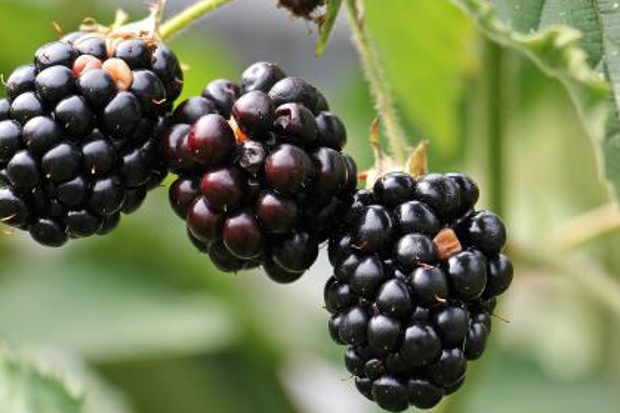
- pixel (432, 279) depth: 21.6 centimetres
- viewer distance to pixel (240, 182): 22.3 centimetres
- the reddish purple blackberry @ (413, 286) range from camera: 21.8 centimetres
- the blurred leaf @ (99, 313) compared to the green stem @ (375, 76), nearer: The green stem
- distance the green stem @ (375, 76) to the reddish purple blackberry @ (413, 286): 3.2 centimetres
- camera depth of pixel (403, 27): 30.8 centimetres
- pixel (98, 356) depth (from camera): 36.5 centimetres
